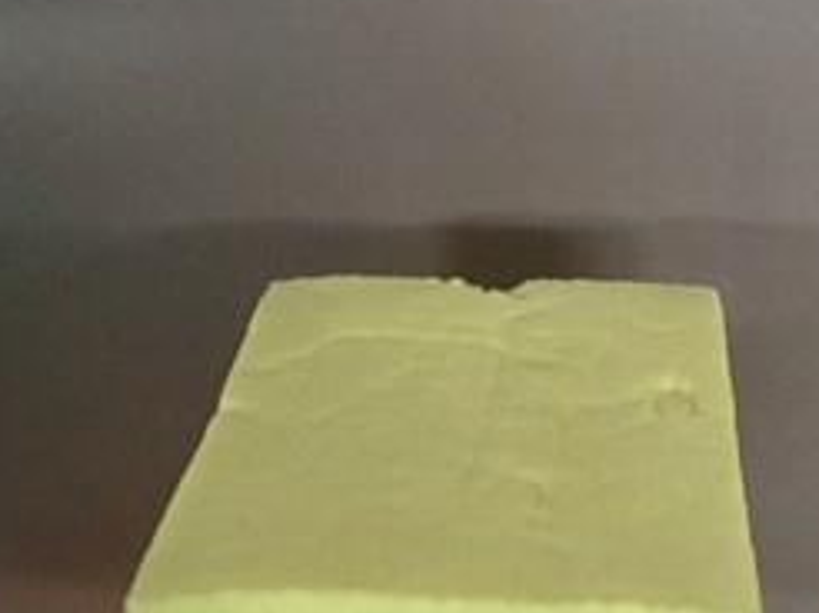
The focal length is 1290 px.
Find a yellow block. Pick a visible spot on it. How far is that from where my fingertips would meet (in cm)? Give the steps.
Where the fingertips would meet: at (475, 584), depth ≈ 16.4 cm
Yellow block: at (444, 608), depth ≈ 11.3 cm
Ahead = object depth − fingertip depth = 11.3 − 16.4 = -5.1 cm
Right of the fingertips ≈ 0.1 cm
Down from the fingertips ≈ -1.6 cm
Straight-line distance = √(ahead² + right² + down²) = √((-5.1)² + 0.1² + (-1.6)²) = 5.3 cm
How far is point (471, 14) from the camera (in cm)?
19.3
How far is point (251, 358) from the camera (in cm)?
15.1
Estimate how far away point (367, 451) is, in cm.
13.4
